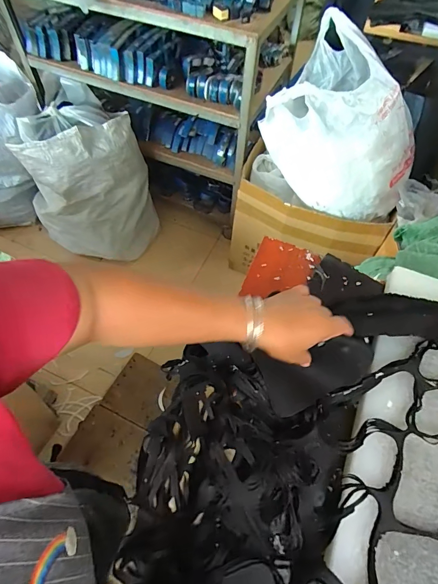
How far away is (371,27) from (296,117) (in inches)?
15.88

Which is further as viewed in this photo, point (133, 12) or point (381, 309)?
point (133, 12)

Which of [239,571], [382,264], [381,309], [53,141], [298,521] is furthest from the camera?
[53,141]

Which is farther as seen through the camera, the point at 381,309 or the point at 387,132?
the point at 387,132

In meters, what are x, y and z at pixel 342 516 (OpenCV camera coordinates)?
(0.141, 0.257, 0.405)

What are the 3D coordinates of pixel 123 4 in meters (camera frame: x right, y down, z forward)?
(-0.302, -0.912, 1.107)

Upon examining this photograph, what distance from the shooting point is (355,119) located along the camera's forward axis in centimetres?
110.7

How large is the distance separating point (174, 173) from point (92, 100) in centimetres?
46.0

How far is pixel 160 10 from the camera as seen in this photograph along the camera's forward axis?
1.134m

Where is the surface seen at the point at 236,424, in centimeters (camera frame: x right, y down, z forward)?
(2.2, 16.3, 43.7)

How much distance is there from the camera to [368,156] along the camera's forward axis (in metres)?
1.145

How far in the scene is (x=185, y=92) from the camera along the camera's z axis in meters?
1.347

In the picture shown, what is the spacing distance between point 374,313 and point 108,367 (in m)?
1.227

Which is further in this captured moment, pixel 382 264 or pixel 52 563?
pixel 382 264

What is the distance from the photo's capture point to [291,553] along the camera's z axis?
416 mm

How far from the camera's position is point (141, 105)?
1.572 m

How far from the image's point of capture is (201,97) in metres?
1.353

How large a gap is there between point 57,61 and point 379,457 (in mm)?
1638

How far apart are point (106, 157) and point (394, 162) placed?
3.599 feet

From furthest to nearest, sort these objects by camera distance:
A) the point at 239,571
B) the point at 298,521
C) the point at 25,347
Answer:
the point at 298,521
the point at 239,571
the point at 25,347

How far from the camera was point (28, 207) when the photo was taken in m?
1.735

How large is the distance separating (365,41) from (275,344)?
4.363ft

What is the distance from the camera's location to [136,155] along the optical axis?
1.498 meters
